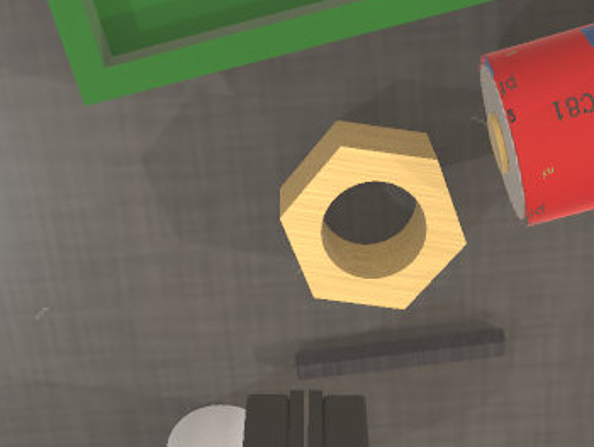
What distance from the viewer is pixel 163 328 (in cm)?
22.3

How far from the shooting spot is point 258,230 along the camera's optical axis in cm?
21.4

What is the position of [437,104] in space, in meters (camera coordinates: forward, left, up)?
(0.204, -0.028, 0.024)

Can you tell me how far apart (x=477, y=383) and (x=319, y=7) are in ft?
0.310

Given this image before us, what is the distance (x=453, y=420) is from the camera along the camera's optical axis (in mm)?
233

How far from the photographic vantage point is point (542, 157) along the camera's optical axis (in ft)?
0.570

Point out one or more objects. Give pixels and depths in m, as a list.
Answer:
- nut (386,260): 0.206 m

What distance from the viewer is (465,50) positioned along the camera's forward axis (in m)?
0.200

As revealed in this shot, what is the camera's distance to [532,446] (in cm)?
23.6

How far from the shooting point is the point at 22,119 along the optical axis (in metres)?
0.204

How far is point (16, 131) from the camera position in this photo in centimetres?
20.5

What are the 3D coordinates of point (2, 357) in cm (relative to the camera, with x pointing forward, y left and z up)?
(22.6, 6.7, -3.0)
